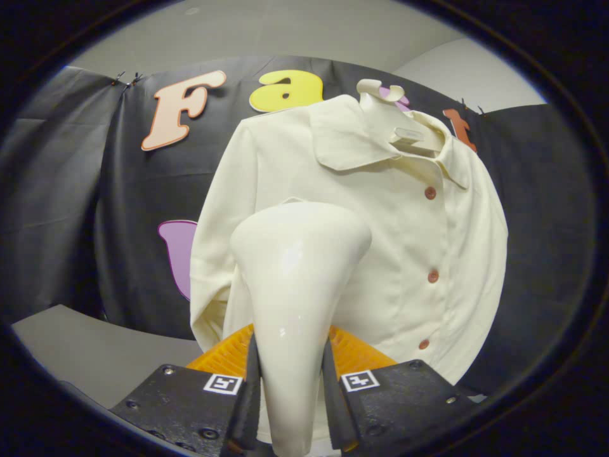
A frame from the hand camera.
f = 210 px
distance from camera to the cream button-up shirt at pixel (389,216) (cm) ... 18
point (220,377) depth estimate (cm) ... 6
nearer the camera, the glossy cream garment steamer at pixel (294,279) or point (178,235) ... glossy cream garment steamer at pixel (294,279)
